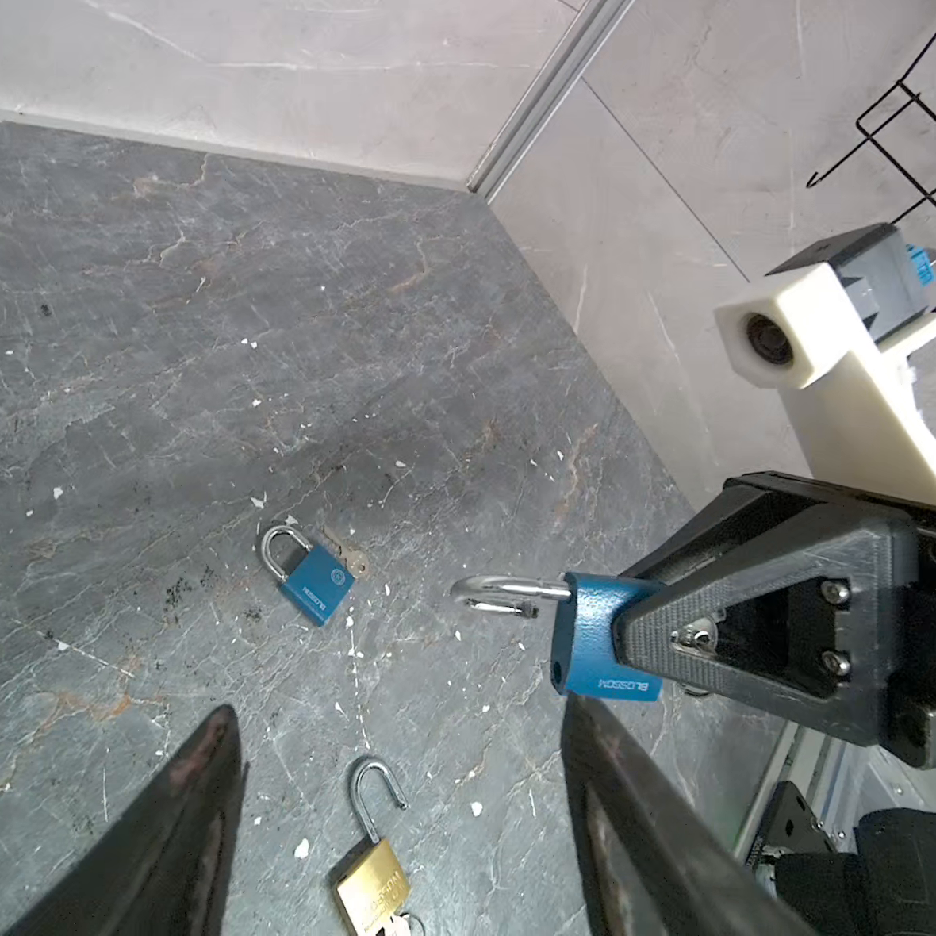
Give the horizontal offset in the image from the fingertips to the brass padlock at (374, 884).
Answer: Left: 1.5 centimeters
Is the blue padlock at (316, 584) to the gripper's left or to its right?
[A] right
[B] left
Answer: B
Tell me how much farther the gripper must advance to line up with the blue padlock at (316, 584).
[A] 8.5 centimeters
[B] 19.6 centimeters
[C] 12.9 centimeters
Answer: B
If we only count the gripper's forward direction, how far is the brass padlock at (374, 884) from the fingertips?
[A] 3.0 centimeters
[B] 5.0 centimeters
[C] 8.5 centimeters
[D] 14.5 centimeters
Answer: C
